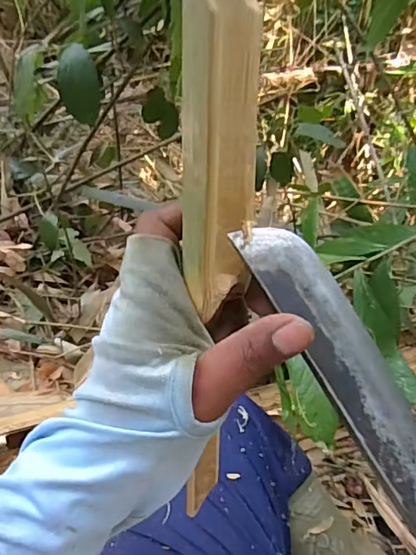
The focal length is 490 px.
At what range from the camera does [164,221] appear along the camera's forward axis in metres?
0.24

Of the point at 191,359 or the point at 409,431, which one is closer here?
the point at 191,359

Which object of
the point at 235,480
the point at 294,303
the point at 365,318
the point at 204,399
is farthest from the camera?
the point at 365,318

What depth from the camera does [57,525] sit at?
0.751ft

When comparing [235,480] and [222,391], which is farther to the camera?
[235,480]

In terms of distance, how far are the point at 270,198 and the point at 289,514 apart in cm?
74.8

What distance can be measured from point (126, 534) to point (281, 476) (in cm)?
19.3

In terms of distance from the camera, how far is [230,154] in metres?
0.23

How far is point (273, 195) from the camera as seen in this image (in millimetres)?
1155

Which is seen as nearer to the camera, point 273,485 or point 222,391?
point 222,391

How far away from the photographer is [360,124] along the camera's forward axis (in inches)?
66.66

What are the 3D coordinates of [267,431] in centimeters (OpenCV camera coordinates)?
(7.2, 18.6, 58.7)

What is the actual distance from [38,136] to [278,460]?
2.489ft

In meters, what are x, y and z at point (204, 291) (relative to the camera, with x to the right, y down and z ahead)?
(-0.001, 0.006, 0.221)

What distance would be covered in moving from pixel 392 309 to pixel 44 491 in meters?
0.54

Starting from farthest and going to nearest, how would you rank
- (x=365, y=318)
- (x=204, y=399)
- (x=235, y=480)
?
(x=365, y=318) → (x=235, y=480) → (x=204, y=399)

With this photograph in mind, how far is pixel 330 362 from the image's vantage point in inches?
9.12

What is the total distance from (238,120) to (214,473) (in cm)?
21.0

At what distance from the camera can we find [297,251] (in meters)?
0.24

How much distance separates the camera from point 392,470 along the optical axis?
22.6 centimetres

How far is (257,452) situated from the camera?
1.859 feet

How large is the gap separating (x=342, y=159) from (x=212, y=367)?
1.51m

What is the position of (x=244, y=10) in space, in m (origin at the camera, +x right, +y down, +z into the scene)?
(0.014, -0.106, 0.208)
